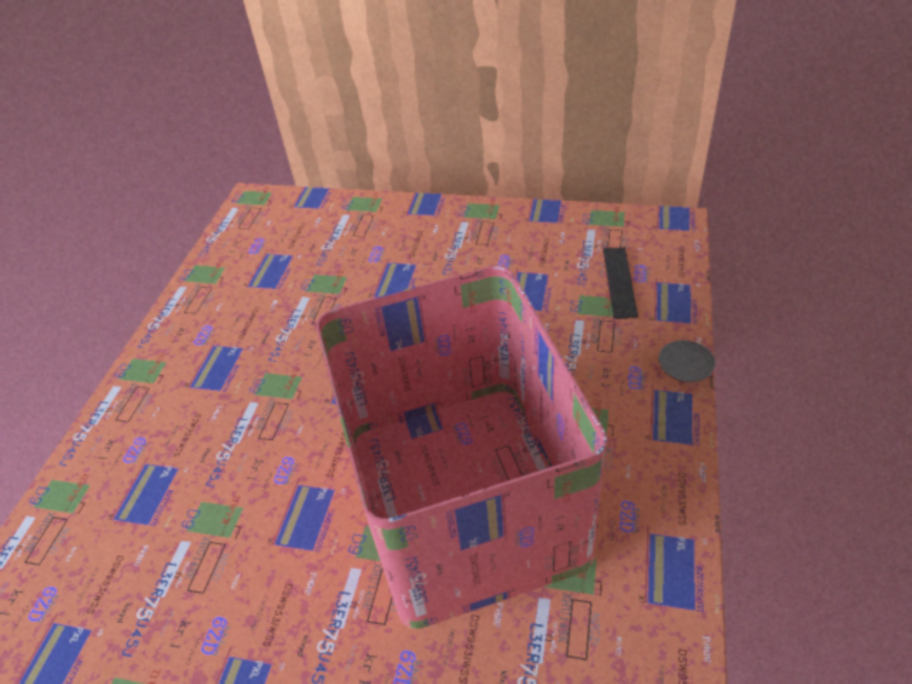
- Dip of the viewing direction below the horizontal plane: 46 deg
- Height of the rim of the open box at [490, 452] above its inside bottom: 184 mm
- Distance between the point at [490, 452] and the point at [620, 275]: 312 mm
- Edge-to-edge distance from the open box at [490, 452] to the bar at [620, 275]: 168 mm
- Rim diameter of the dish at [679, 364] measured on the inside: 58 mm
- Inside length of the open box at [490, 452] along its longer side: 226 mm
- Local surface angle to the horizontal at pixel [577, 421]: 90 deg
